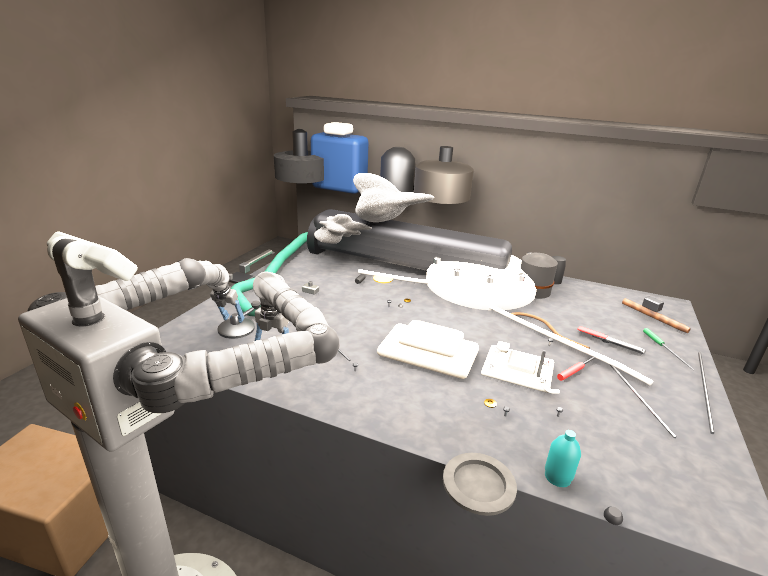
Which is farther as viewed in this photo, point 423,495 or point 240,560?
point 240,560

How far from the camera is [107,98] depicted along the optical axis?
10.224ft

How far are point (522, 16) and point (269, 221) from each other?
311.5 centimetres

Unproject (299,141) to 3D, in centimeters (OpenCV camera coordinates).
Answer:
(-68.9, -119.5, 377.6)

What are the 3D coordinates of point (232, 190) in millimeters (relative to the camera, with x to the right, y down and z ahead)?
(-1458, -939, 4456)

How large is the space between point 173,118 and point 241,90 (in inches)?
34.33

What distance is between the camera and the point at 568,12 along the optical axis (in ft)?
11.27

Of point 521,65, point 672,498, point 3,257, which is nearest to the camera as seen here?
point 672,498

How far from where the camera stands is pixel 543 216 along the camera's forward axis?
11.815 feet

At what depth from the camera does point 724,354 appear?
11.434 feet

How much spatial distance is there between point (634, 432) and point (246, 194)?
13.369 feet

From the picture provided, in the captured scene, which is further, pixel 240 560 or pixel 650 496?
pixel 240 560

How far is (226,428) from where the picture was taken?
1.77 meters

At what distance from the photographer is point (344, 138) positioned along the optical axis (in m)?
3.70

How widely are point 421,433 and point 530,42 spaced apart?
3332mm

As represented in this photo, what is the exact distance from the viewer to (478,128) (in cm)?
353.1

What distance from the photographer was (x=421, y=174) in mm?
3421

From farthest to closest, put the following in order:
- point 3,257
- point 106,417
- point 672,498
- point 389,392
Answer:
point 3,257, point 389,392, point 672,498, point 106,417

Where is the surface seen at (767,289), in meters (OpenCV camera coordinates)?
(2.658, 0.010, 3.208)

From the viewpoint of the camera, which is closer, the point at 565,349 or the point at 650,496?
the point at 650,496

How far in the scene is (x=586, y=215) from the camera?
11.405ft

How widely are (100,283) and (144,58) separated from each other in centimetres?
164.4

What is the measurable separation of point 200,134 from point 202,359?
11.313 feet
